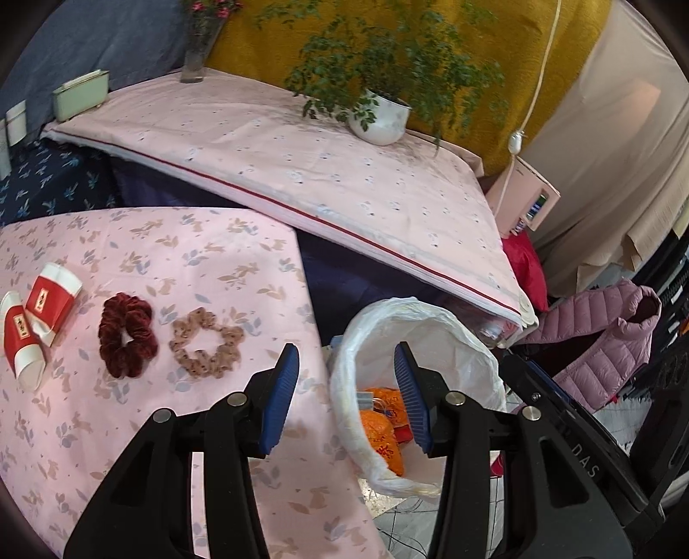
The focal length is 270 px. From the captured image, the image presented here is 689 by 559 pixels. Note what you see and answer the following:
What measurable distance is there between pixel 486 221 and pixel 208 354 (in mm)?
660

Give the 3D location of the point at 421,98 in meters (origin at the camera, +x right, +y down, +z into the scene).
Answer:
(0.165, -0.392, 0.460)

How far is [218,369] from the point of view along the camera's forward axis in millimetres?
221

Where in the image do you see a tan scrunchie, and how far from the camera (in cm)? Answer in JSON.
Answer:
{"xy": [206, 343], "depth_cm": 23.7}

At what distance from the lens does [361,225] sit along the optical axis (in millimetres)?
386

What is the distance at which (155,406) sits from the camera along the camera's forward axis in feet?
0.582

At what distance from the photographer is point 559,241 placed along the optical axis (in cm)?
85.0

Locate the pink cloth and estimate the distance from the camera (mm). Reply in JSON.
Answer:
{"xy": [194, 258], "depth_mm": 293}

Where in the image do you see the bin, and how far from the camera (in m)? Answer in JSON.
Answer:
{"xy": [457, 344], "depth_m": 0.368}

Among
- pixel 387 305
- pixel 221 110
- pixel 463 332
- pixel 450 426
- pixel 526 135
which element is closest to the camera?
pixel 450 426

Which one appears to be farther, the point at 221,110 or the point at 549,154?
the point at 549,154

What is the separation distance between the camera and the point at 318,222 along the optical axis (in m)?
0.381

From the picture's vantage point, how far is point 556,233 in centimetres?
86.8

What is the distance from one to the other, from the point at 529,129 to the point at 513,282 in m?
0.572

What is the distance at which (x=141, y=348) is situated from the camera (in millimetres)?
189

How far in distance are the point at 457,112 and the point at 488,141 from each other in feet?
0.703

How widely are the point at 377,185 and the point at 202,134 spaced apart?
37.5 cm

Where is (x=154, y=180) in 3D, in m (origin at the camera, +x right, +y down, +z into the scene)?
(-0.503, -0.260, 0.528)

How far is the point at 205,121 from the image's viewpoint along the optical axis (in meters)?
0.464

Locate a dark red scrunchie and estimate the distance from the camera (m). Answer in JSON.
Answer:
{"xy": [127, 336], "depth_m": 0.201}

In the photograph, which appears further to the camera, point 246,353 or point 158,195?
point 158,195
